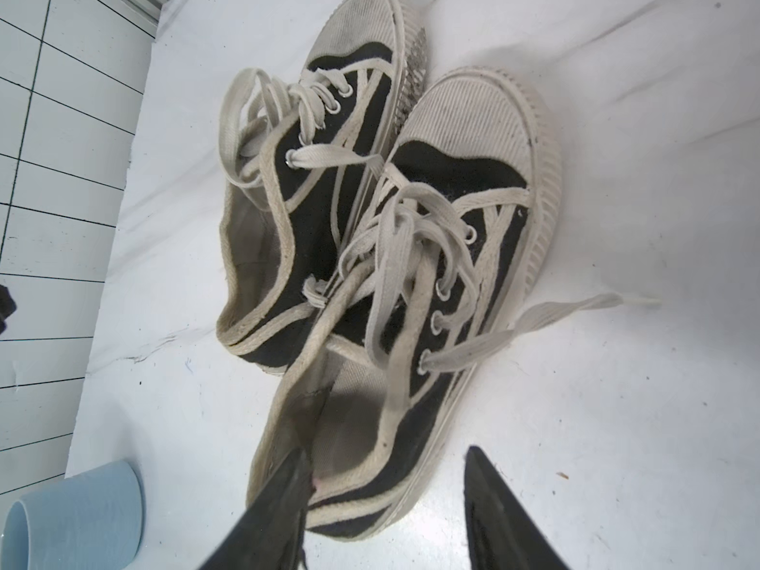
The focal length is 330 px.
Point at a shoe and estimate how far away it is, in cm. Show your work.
Position in the image: (442, 258)
Edges: (355, 538), (551, 132)
Apparent span = sqrt((551 - 355)^2 + (538 - 132)^2) = 451 px
Real span ≈ 20.3 cm
Depth = focal length * real span / apparent span = 330 * 20.3 / 451 = 14.9 cm
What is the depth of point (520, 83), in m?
0.155
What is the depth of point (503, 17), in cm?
19.5
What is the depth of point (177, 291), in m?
0.361
